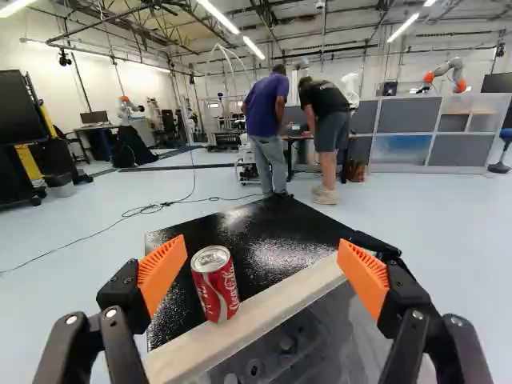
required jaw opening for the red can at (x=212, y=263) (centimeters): 5.4
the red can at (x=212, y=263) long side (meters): 0.113
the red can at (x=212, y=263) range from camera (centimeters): 25.8
